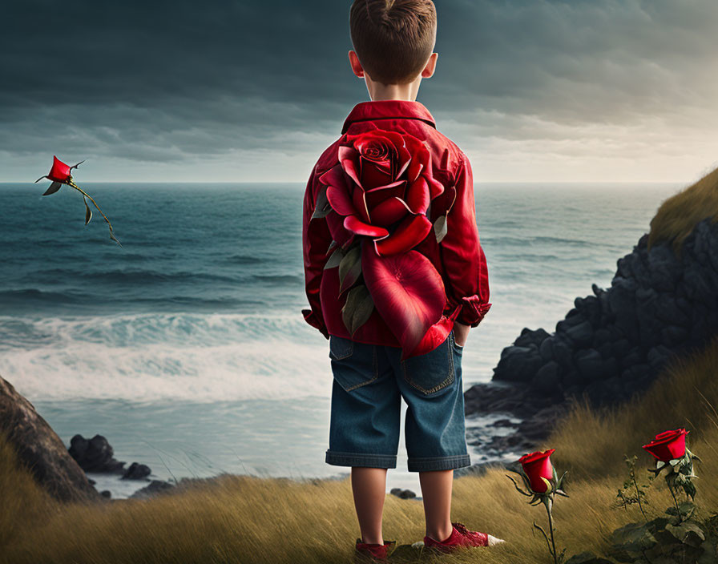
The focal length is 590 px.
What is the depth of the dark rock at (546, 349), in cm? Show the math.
Opposite edges: (551, 335), (547, 360)
Real size ≈ 34.7 cm
Size in the image = √((551 - 547)² + (360 - 335)²) = 25 px
Distance from the camera = focal length × real size / size in the image = 590 × 34.7 / 25 = 818.9 cm
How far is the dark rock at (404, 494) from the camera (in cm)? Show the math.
Opposite edges: (389, 492), (416, 496)
Real size ≈ 24.3 cm
Size in the image = √((416 - 389)² + (496 - 492)²) = 27 px
Distance from the camera = focal length × real size / size in the image = 590 × 24.3 / 27 = 531.0 cm
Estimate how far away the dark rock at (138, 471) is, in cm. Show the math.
Opposite edges: (123, 472), (151, 472)
Real size ≈ 33.0 cm
Size in the image = 151 - 123 = 28 px
Distance from the camera = focal length × real size / size in the image = 590 × 33.0 / 28 = 695.4 cm
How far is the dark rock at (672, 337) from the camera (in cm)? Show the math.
Opposite edges: (661, 336), (686, 336)
Real size ≈ 26.4 cm
Size in the image = 686 - 661 = 25 px
Distance from the camera = focal length × real size / size in the image = 590 × 26.4 / 25 = 623.0 cm
